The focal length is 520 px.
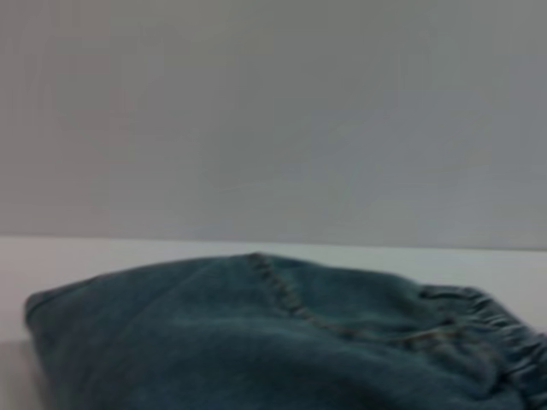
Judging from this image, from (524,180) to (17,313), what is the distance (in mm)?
543

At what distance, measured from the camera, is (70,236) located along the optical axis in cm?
38.1

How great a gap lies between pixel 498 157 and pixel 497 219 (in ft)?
0.277

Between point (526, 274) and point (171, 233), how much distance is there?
15.08 inches

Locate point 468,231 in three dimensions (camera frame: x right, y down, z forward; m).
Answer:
(0.229, 0.027, 0.598)

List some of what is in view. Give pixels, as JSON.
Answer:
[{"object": "shorts", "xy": [257, 342]}]

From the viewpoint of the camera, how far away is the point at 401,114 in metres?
0.483

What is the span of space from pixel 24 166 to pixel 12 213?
1.34 inches

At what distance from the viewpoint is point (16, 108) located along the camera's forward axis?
334 millimetres

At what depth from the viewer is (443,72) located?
1.596 feet

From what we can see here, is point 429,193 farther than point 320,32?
Yes

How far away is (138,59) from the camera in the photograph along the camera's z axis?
1.170ft

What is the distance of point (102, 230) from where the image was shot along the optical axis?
392mm

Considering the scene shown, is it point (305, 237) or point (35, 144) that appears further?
point (305, 237)

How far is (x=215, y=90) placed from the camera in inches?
15.40

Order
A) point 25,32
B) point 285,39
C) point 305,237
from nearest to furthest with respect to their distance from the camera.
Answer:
1. point 25,32
2. point 285,39
3. point 305,237

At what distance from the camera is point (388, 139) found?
0.489 m

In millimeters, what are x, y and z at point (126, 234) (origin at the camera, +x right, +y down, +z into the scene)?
(-109, 21, 402)
